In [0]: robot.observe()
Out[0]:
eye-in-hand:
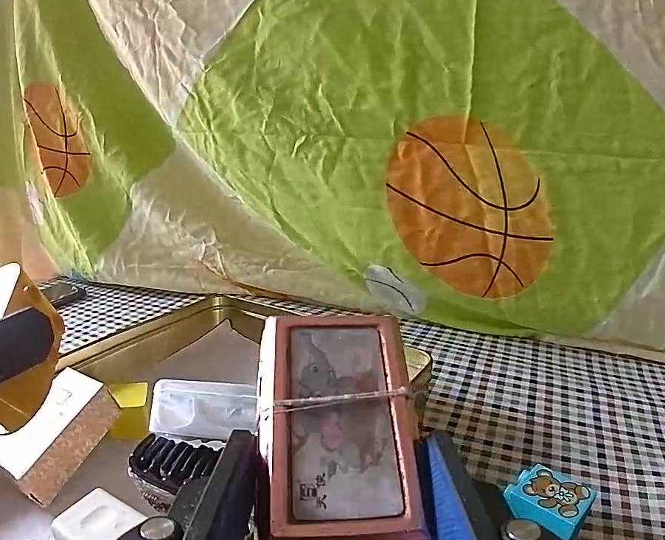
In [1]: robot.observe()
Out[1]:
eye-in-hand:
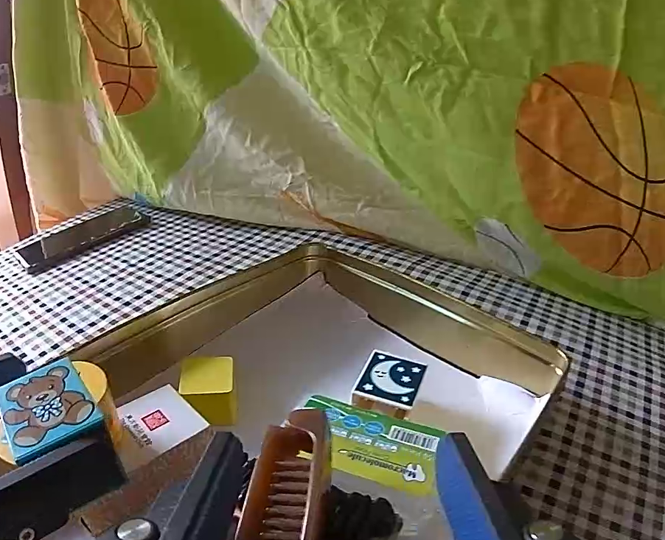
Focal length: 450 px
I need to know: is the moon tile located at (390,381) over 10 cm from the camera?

yes

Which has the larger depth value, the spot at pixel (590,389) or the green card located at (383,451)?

the spot at pixel (590,389)

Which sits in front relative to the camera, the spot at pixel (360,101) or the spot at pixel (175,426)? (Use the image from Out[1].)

the spot at pixel (175,426)

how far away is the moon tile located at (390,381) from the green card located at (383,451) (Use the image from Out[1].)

4.5 cm

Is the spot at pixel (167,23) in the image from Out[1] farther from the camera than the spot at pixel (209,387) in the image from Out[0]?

yes

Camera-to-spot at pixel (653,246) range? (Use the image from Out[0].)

33.4 cm

